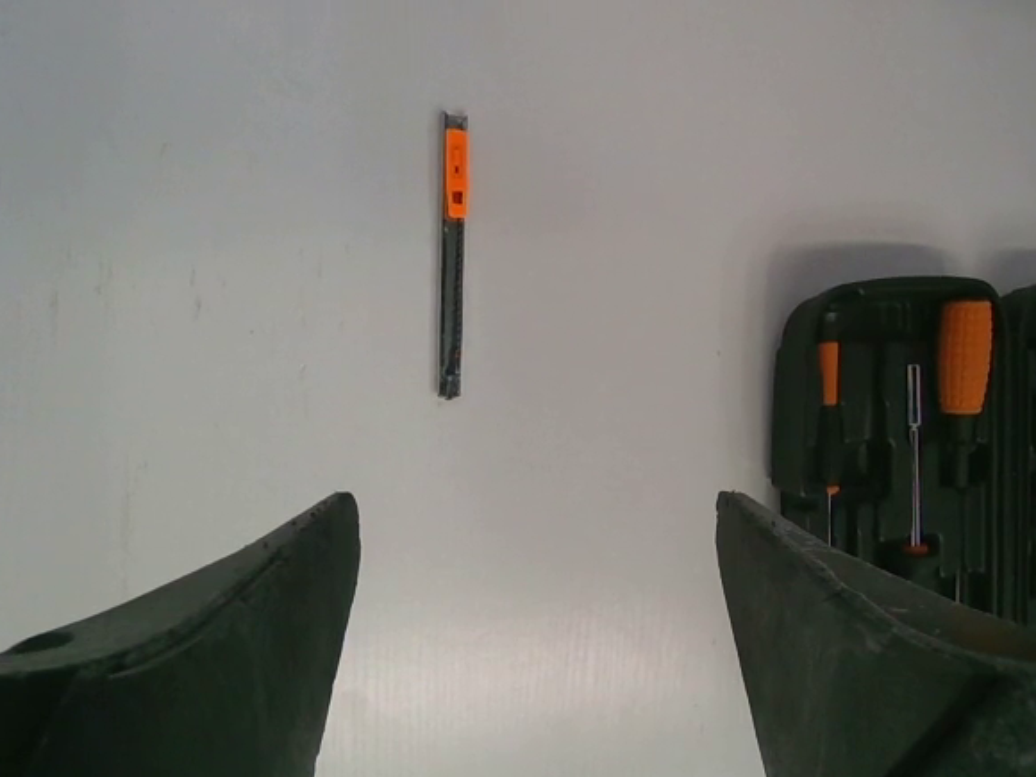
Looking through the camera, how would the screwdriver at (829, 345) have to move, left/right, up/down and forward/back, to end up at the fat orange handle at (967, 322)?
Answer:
8.6 cm to the right, 1.6 cm up and 2.4 cm forward
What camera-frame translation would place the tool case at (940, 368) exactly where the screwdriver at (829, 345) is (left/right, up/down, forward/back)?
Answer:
7.7 cm to the left, 0.9 cm up and 3.3 cm back
